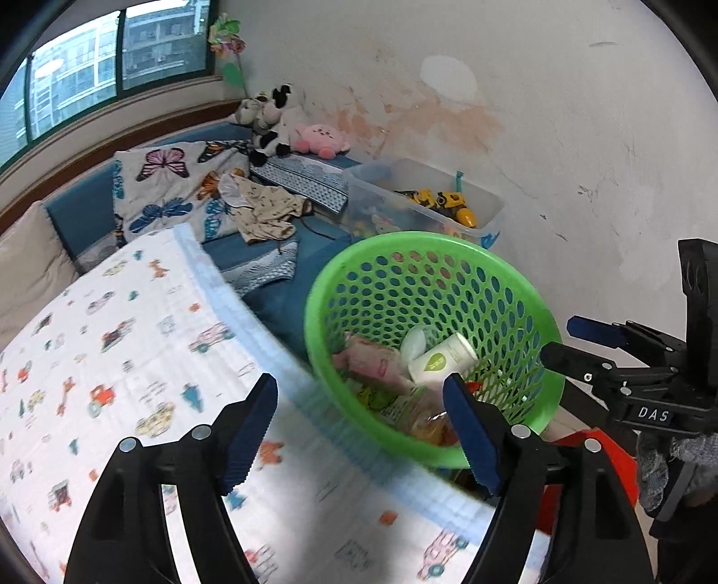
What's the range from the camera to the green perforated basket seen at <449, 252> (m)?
About 0.339 m from the camera.
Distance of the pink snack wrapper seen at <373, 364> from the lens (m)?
0.257 m.
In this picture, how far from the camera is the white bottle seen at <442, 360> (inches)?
Roughly 14.2 in.
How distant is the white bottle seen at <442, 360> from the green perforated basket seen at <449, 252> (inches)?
About 5.7 in.
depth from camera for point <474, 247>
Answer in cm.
Close to 32.6 cm.
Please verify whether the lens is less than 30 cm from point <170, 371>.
Yes
